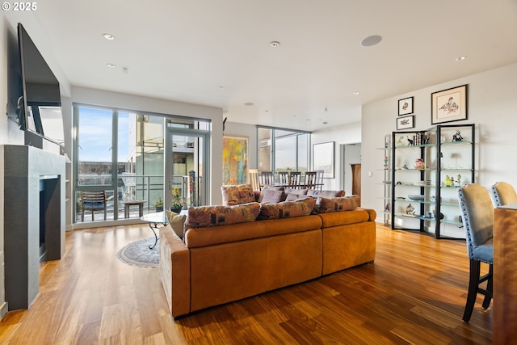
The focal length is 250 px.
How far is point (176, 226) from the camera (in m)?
2.18
